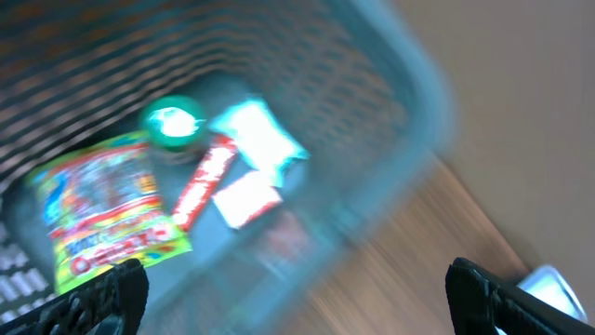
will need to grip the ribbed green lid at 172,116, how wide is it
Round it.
7 cm
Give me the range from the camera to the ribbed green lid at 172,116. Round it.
35 cm
